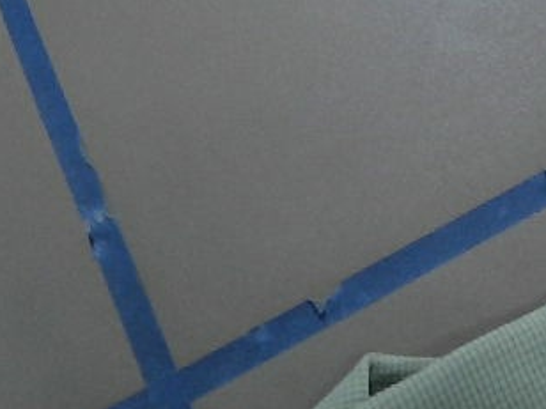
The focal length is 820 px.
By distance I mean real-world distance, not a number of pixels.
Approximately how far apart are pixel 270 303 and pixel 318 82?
7.2 centimetres

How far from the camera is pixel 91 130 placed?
0.277m

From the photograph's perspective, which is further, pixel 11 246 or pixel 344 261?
pixel 11 246

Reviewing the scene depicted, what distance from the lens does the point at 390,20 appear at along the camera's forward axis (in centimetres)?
26.1

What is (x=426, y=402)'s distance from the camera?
21.0 centimetres

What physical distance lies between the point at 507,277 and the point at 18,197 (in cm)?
15.7

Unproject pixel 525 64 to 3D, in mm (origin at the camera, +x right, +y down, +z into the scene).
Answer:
(77, -43, 243)

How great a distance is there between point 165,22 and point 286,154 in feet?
0.225

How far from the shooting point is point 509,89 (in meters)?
0.242

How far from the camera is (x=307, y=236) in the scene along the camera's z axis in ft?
0.801

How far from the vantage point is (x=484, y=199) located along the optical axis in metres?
0.232

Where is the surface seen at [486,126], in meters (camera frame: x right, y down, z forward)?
(0.064, -0.023, 0.240)

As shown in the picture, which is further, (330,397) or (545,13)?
(545,13)

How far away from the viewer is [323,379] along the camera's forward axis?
22.7 cm

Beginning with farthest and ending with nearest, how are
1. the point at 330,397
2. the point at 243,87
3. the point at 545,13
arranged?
the point at 243,87 > the point at 545,13 > the point at 330,397

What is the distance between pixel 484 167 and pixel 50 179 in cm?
13.9

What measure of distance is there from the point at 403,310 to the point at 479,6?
101mm

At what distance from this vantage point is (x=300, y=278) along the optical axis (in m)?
0.240

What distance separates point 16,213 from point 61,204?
0.015 m

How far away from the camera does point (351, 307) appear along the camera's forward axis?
233 millimetres

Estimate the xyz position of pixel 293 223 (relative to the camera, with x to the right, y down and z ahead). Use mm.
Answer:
(6, 6, 247)

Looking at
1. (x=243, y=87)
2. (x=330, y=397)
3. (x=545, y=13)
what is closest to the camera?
(x=330, y=397)

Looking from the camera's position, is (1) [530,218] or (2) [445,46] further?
(2) [445,46]
